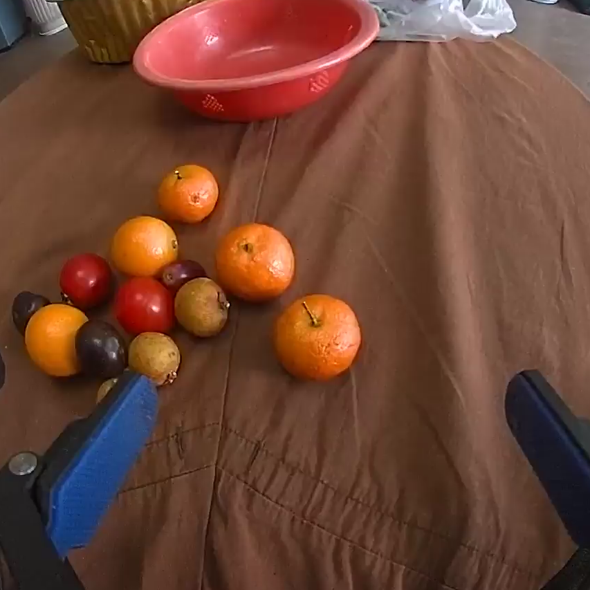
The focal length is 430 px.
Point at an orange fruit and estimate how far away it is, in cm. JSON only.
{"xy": [319, 336], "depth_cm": 17.7}
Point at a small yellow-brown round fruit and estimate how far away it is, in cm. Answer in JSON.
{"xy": [153, 352], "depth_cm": 18.0}
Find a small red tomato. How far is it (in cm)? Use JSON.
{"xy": [142, 305], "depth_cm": 19.2}
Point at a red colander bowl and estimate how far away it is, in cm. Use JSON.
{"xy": [245, 55], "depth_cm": 36.9}
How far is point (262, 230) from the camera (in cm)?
20.9
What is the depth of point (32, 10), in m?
1.570
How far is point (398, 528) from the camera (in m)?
0.151
